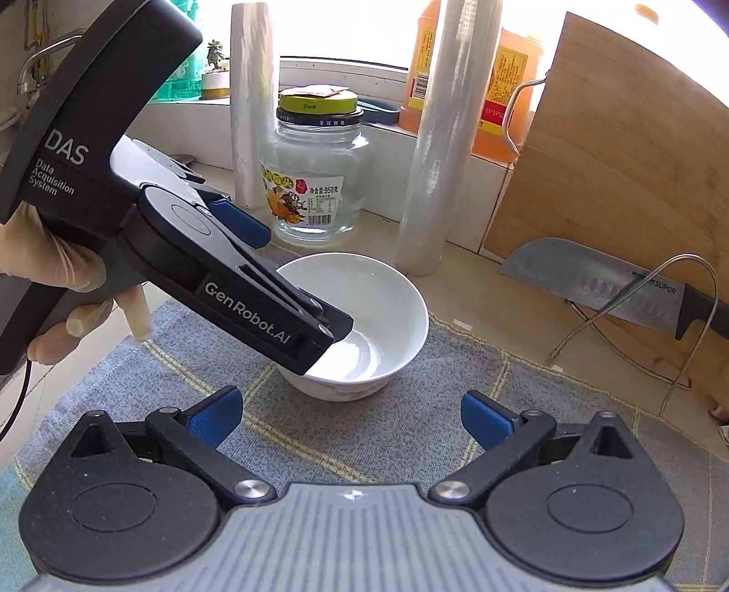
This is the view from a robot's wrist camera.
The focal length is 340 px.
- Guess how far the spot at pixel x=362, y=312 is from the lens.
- About 25.3 centimetres
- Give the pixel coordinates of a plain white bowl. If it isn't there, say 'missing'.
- x=387, y=310
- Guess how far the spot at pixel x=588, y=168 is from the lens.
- About 20.7 centimetres
